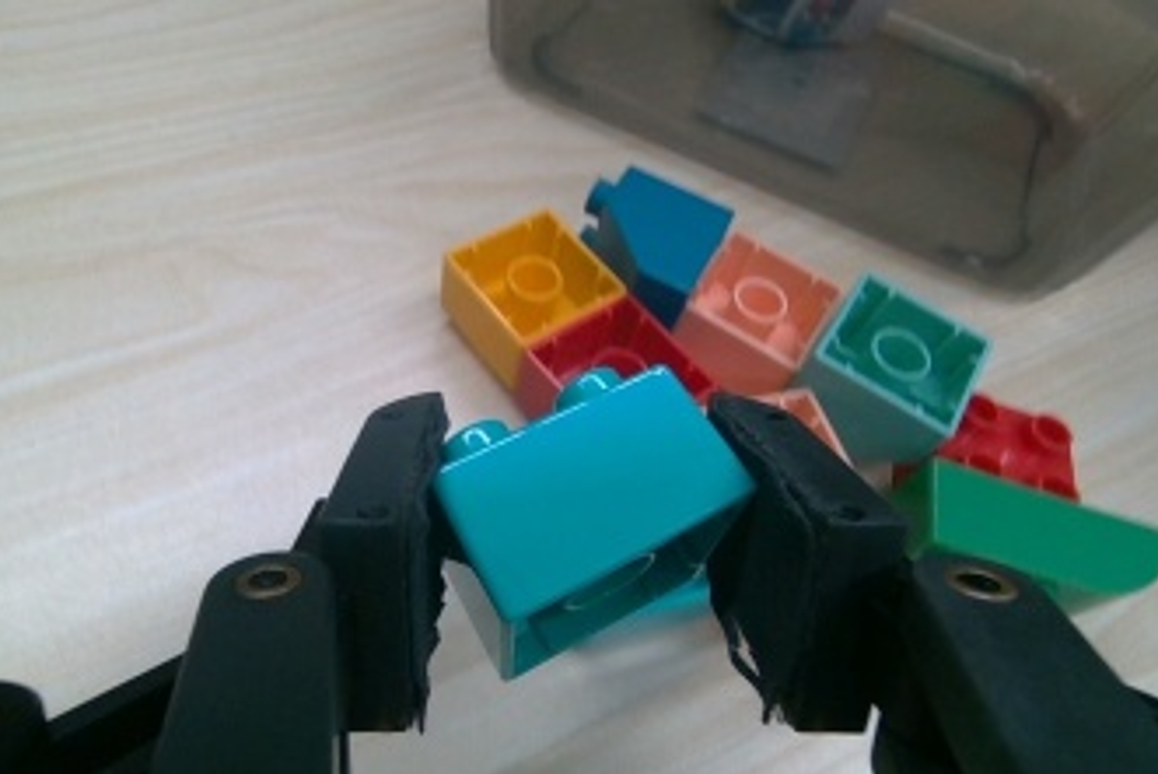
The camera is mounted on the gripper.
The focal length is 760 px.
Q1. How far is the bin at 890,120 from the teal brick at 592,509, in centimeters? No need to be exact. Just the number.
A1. 24

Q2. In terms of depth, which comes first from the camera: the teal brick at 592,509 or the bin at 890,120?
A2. teal brick

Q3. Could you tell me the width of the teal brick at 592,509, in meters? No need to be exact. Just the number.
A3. 0.03

